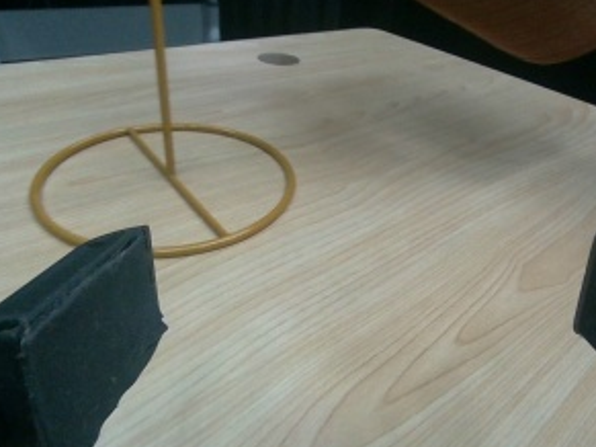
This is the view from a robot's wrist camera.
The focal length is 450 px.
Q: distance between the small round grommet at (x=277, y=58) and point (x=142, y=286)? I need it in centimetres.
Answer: 50.2
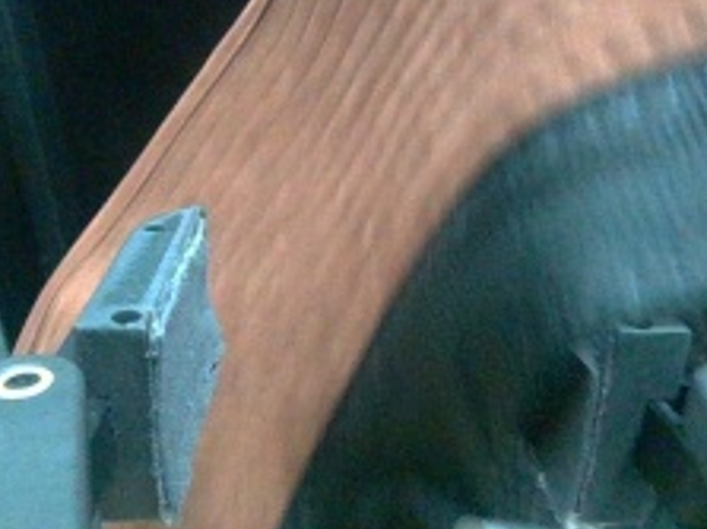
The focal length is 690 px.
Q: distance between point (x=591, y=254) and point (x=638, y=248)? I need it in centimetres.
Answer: 1.0
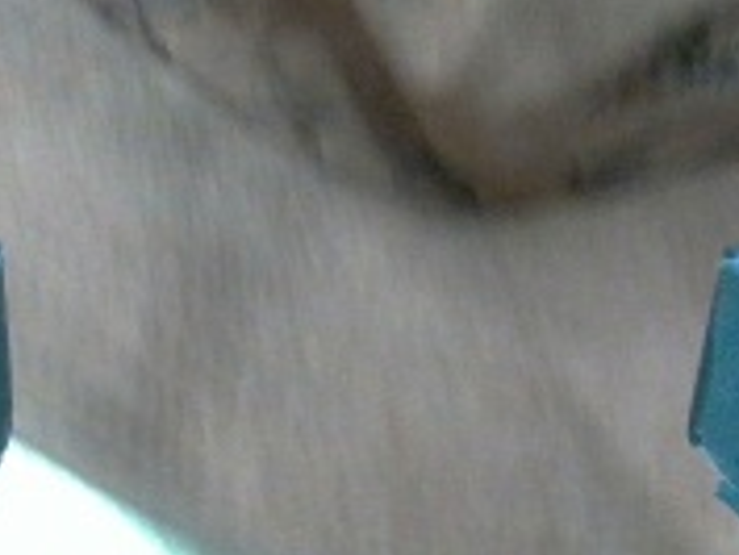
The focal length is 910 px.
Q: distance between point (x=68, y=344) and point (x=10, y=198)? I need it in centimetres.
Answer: 3.4
